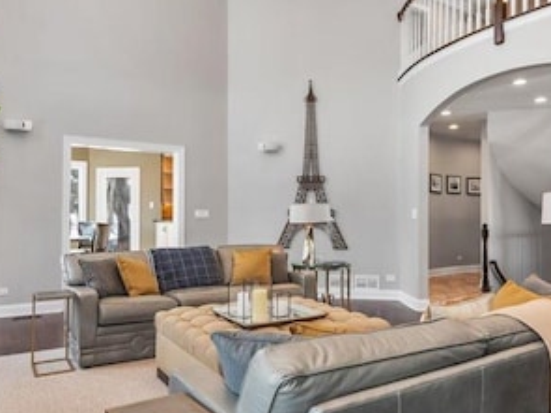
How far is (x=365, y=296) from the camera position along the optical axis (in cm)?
686

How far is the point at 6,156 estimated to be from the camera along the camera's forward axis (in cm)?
591

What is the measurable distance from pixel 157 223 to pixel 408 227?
4383 mm

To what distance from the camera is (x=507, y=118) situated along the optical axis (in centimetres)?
728

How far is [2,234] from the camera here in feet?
19.2

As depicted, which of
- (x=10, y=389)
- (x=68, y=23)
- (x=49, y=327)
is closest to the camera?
(x=10, y=389)

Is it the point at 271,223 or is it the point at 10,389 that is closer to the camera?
the point at 10,389

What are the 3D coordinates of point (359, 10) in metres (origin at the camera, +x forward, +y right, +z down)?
(7.07, 1.16, -2.67)

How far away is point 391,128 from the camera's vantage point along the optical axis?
688 centimetres

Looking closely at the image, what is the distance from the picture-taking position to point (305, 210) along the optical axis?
5712 millimetres

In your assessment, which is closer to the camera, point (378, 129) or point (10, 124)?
point (10, 124)

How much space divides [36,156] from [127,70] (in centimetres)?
157

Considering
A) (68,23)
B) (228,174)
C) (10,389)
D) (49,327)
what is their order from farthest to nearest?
(228,174)
(68,23)
(49,327)
(10,389)

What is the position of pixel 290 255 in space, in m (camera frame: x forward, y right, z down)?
(7.20, 0.22, 0.68)

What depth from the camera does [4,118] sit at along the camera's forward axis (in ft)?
19.4

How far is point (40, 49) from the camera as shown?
20.1ft

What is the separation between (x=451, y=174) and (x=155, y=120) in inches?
251

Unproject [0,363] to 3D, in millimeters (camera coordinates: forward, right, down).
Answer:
(4083, -2090, 1204)

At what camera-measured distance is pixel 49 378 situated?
3734 millimetres

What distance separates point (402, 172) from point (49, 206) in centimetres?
434

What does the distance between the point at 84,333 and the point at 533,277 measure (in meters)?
3.12

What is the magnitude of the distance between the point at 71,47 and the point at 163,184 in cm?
302
